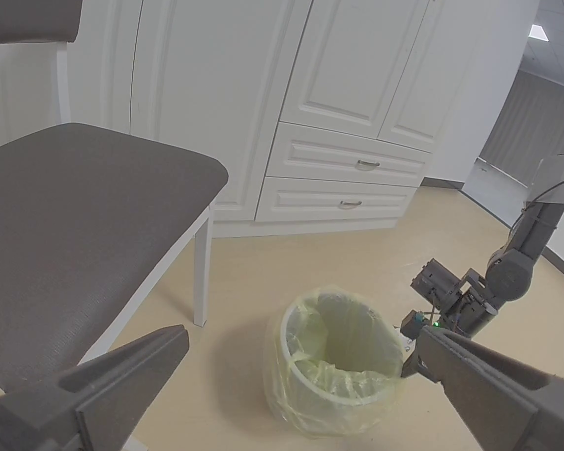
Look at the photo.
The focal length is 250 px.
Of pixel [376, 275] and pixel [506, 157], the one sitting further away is pixel [506, 157].
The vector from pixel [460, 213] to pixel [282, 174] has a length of 1.72 meters.
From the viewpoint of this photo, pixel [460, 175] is 2.23 meters away.
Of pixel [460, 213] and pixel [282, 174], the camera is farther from pixel [460, 213].
